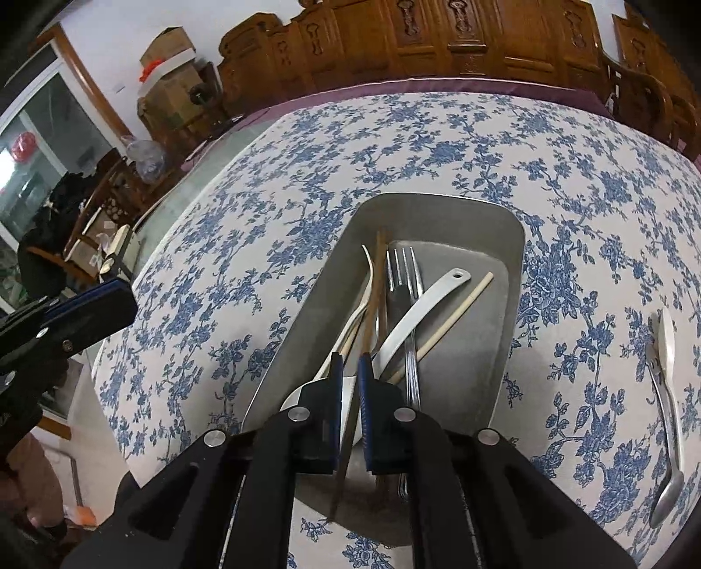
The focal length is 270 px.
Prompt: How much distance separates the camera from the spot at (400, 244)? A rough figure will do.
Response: 23 cm

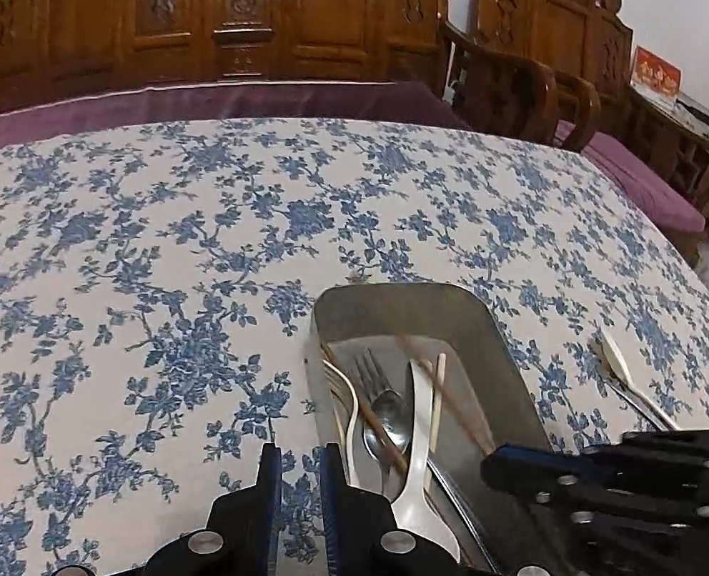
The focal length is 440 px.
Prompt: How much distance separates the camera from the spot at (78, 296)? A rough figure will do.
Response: 31 cm

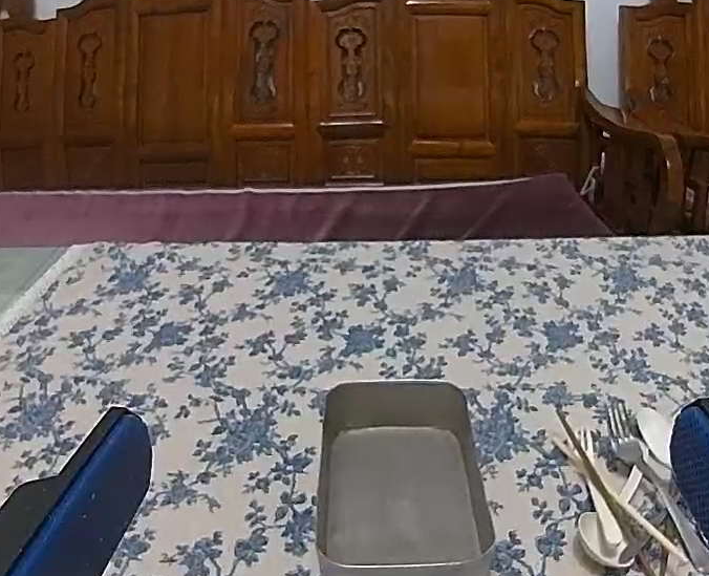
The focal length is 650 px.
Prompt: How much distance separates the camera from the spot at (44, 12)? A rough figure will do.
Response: 156 cm

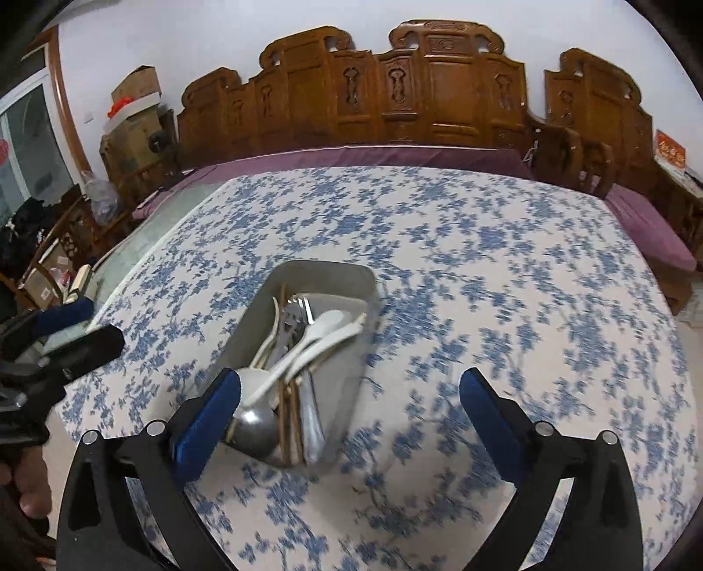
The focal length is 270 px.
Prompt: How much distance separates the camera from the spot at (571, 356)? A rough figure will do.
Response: 22 cm

